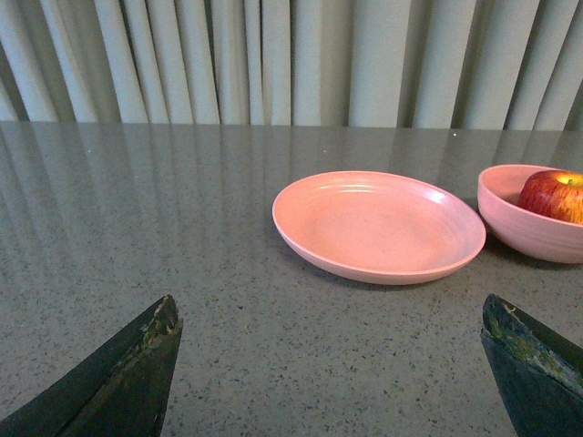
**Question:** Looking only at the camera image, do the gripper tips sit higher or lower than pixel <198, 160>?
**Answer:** Lower.

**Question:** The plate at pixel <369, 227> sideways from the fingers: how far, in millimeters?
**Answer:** Right by 69 millimetres.

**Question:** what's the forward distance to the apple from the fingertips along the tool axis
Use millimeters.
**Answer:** About 209 millimetres.

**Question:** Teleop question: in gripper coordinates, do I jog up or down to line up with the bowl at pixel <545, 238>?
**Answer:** Down.

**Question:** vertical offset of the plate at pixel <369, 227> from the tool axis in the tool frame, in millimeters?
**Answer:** Down by 114 millimetres.

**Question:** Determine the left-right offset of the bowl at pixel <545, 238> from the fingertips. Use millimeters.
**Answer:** Right by 190 millimetres.

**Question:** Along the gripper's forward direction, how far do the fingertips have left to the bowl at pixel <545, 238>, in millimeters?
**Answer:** About 161 millimetres.

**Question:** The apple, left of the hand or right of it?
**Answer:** Right.

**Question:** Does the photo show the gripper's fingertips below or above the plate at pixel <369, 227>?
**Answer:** Below.

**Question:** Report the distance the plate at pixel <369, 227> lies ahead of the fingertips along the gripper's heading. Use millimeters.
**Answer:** About 232 millimetres.

